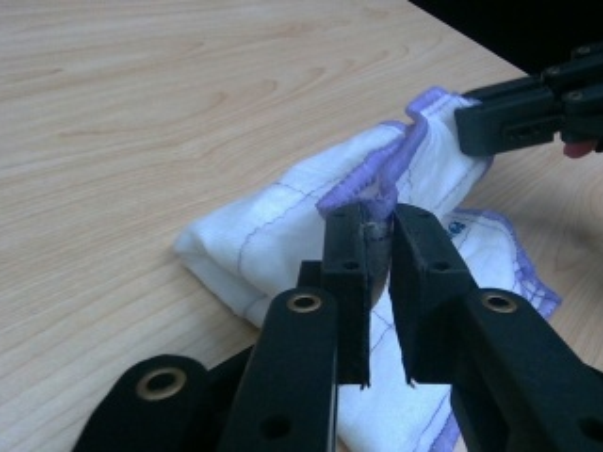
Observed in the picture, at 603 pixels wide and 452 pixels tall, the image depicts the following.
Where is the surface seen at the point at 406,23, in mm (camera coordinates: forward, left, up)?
(428, -112, 217)

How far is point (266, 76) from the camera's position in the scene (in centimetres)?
30.1

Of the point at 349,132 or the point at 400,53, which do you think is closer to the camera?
the point at 349,132

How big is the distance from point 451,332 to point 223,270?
0.116 meters

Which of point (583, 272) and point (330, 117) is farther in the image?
point (330, 117)

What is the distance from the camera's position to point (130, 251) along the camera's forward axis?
0.184 m

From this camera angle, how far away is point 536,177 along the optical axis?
28.4 cm

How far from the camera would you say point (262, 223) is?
0.534 feet

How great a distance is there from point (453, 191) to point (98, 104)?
202 millimetres

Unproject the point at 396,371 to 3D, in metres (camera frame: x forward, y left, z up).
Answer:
(0.155, -0.037, -0.057)

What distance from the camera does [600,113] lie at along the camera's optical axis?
0.509 feet

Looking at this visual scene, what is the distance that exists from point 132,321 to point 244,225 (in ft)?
0.184

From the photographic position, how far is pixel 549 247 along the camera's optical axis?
238 millimetres

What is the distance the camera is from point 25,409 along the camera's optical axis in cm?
13.9

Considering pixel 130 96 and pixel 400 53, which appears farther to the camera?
pixel 400 53

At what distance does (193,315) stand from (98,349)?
0.034 m

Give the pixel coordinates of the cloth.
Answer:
(453,226)

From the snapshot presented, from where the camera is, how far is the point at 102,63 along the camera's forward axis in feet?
0.888
